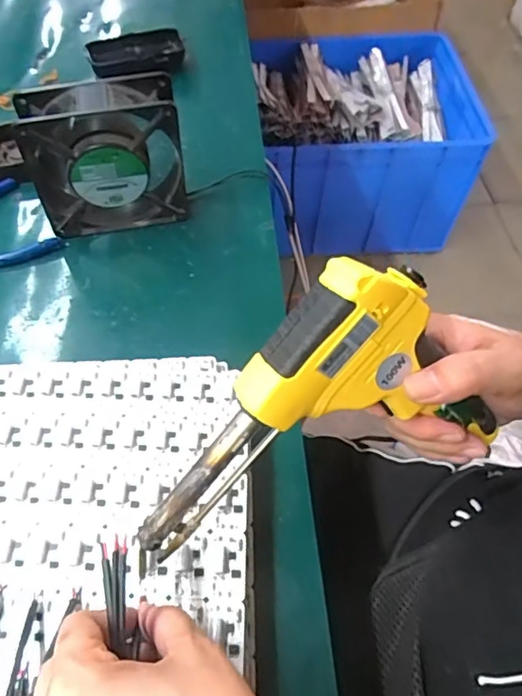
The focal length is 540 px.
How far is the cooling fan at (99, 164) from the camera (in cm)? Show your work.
Edge pixels: (24, 167), (181, 144)
Real size: about 12.8 cm
Size in pixels = sqrt((181 - 24)^2 + (167 - 144)^2) = 159 px
Distance = focal length * real size / size in pixels = 540 * 12.8 / 159 = 43.5 cm
